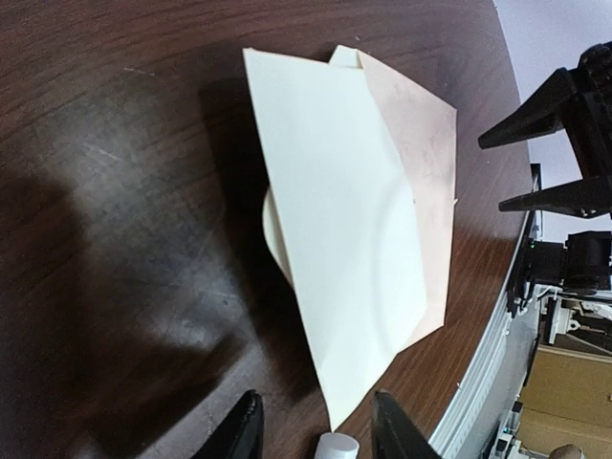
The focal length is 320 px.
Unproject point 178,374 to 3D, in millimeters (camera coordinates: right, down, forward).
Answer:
(-44, 43, 91)

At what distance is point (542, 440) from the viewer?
1.739 metres

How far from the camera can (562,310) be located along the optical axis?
41.27 inches

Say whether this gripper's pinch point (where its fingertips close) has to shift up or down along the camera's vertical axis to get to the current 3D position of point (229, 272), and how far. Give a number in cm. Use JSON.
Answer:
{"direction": "up", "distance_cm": 4.2}

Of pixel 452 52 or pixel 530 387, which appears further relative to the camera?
pixel 530 387

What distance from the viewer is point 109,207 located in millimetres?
75

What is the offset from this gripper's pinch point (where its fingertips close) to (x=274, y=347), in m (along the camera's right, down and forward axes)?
(-0.016, -0.012, 0.024)

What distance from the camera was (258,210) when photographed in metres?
0.109

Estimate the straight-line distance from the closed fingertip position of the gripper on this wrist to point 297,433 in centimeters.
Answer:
5.2

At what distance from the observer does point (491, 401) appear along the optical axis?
1.331 feet

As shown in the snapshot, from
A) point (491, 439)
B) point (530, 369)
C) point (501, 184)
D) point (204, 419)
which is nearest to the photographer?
point (204, 419)

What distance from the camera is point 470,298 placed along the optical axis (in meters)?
0.267

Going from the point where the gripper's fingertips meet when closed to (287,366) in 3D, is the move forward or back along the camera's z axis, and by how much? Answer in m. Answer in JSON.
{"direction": "forward", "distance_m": 0.029}

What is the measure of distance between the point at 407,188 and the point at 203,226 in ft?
0.371

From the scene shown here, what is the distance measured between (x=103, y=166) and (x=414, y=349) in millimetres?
197

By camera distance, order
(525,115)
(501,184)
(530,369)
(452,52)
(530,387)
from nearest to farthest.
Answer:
(525,115) < (452,52) < (501,184) < (530,369) < (530,387)

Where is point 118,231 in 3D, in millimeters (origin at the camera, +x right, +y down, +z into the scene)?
(-54, -2, 77)

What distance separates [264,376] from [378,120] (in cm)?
12.4

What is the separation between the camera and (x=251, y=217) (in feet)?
0.352

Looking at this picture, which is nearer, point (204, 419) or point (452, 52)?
point (204, 419)

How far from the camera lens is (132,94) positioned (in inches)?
2.96

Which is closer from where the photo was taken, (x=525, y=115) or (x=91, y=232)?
(x=91, y=232)

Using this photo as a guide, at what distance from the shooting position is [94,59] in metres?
0.066

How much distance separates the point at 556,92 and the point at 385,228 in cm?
14.0

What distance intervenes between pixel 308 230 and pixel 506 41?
559mm

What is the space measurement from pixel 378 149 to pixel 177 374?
123 mm

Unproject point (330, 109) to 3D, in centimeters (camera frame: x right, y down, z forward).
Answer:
(0.6, -4.7, 11.1)
